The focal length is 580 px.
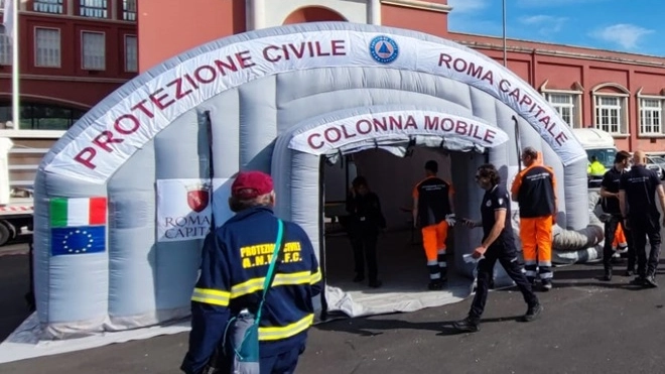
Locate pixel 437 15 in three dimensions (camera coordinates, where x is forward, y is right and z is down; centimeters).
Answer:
(2484, 451, -734)

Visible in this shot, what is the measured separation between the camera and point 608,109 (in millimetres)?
36469

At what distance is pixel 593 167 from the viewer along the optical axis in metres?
17.1

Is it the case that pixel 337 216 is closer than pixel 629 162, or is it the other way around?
pixel 629 162

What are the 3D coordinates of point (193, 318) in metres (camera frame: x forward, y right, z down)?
(2.69, -0.64, 0.61)

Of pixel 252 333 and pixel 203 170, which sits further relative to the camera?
pixel 203 170

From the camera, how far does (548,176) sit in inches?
265

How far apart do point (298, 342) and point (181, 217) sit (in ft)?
11.7

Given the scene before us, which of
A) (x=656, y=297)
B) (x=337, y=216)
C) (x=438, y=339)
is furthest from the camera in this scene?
(x=337, y=216)

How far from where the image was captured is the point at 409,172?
1235 cm

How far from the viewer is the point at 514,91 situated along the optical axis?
7656 millimetres

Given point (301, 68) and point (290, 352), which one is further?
point (301, 68)

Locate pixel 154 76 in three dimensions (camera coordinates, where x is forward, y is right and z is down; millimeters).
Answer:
(6156, -1888, -1177)

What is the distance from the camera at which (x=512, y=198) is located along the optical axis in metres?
7.03

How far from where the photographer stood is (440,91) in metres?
7.27

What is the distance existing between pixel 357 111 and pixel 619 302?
364 centimetres

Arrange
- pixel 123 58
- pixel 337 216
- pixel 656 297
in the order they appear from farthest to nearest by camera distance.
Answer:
pixel 123 58
pixel 337 216
pixel 656 297

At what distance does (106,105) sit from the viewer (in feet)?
19.7

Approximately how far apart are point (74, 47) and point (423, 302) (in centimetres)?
2853

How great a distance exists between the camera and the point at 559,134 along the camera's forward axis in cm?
804

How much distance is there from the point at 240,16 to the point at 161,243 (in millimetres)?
16126

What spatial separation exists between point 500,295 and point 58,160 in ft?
16.9

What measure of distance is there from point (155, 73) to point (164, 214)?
1506 mm
